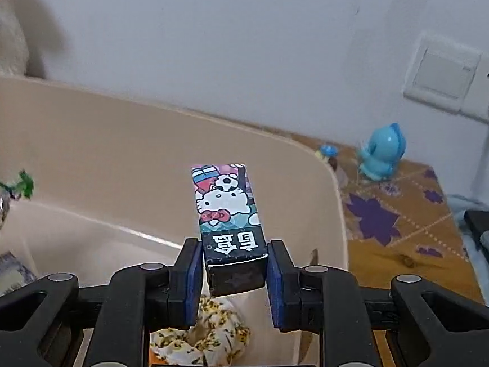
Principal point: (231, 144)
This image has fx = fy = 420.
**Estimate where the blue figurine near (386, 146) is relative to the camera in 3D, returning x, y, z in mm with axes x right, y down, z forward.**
(176, -9, 465)

